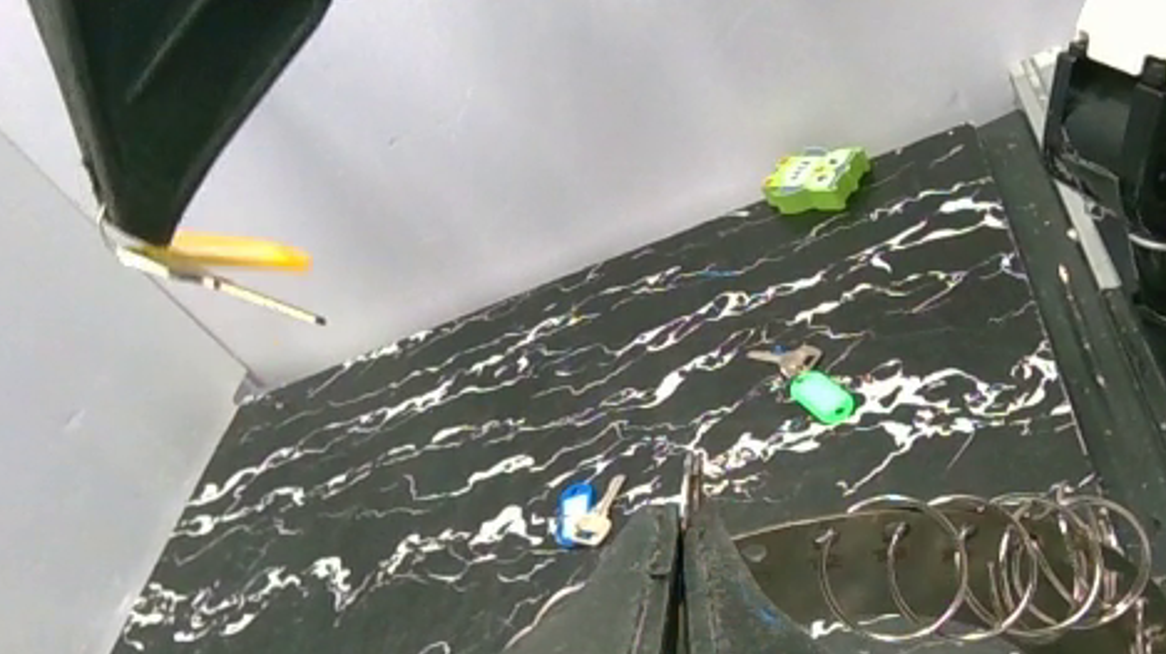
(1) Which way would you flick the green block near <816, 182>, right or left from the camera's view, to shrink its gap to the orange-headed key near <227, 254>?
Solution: Left.
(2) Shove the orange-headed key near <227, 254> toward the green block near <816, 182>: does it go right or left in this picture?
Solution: Right.
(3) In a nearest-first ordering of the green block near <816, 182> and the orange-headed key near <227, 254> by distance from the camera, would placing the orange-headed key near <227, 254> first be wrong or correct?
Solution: Correct.
